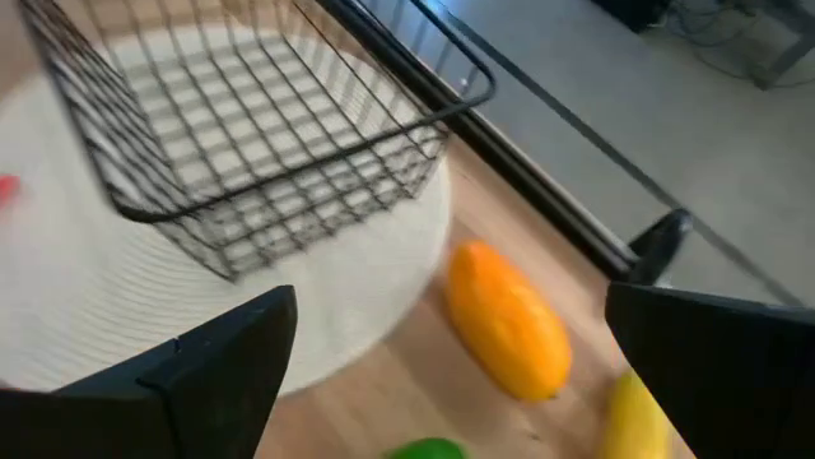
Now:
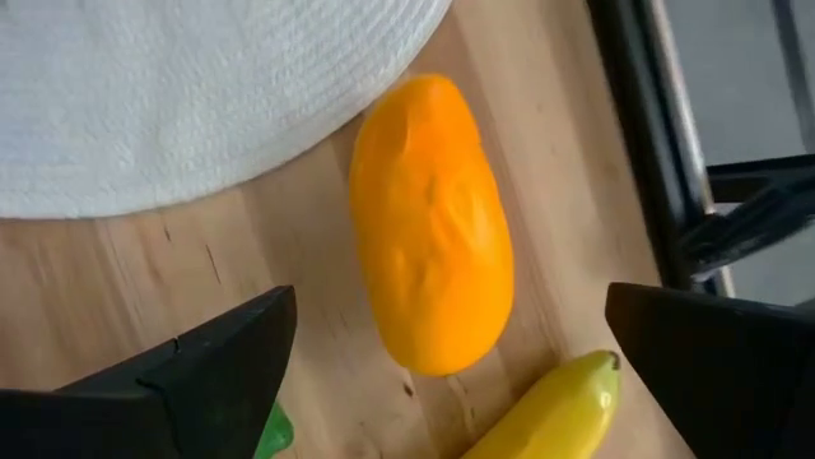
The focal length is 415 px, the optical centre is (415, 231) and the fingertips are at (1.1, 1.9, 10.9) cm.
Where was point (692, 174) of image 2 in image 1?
[618, 246]
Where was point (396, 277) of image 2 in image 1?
[503, 337]
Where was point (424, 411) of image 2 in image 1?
[553, 447]
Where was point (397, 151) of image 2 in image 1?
[473, 276]
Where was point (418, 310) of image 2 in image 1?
[521, 349]
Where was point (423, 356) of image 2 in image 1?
[531, 375]
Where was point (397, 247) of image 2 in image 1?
[497, 320]
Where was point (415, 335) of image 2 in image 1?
[524, 363]
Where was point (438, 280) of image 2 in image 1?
[525, 328]
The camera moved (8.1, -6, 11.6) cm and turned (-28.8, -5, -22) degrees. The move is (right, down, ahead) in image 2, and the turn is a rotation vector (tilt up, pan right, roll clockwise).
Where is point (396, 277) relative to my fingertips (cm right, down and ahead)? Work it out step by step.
Match in image 1: (503, 337)
Lens distortion: small
With the camera's turn undone = (503, 337) rotated by (28.8, 5, 22) degrees = (533, 162)
Disparity in x = 533 − 396 = 137 px
Pixels from centre = 533 − 415 = 118 px
Depth = (focal length × move right − pixels from centre × move ahead) ÷ disparity = (415 × 8.1 − 118 × 11.6) ÷ 137 = (3361.5 − 1368.8) ÷ 137 = 1992.7 ÷ 137 = 14.5 cm
Right of the camera = (x − centre x) × depth ÷ focal length = (396 − 415) × 14.5 ÷ 415 = -0.7 cm
Down from the camera = (y − centre y) × depth ÷ focal length = (277 − 231) × 14.5 ÷ 415 = 1.6 cm
Offset = (right, down, depth) − fingertips = (-0.7, 1.6, 14.5) − (1.1, 1.9, 10.9) = (-1.8, -0.3, 3.6) cm
Between the fingers? no
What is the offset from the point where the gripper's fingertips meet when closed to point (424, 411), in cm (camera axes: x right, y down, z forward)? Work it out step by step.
Match in image 1: (553, 447)
Lens distortion: small
With the camera's turn undone = (553, 447) rotated by (28.8, 5, 22) degrees = (528, 265)
Disparity in y = 265 − 411 = -146 px
Pixels from centre = 265 − 231 = 34 px
Depth = (focal length × move down − pixels from centre × move ahead) ÷ disparity = (415 × (-6) − 34 × 11.6) ÷ (-146) = (-2490 − 394.4) ÷ (-146) = -2884.4 ÷ (-146) = 19.8 cm
Right of the camera = (x − centre x) × depth ÷ focal length = (424 − 415) × 19.8 ÷ 415 = 0.4 cm
Down from the camera = (y − centre y) × depth ÷ focal length = (411 − 231) × 19.8 ÷ 415 = 8.6 cm
Offset = (right, down, depth) − fingertips = (0.4, 8.6, 19.8) − (1.1, 1.9, 10.9) = (-0.7, 6.7, 8.9) cm
Between the fingers? no
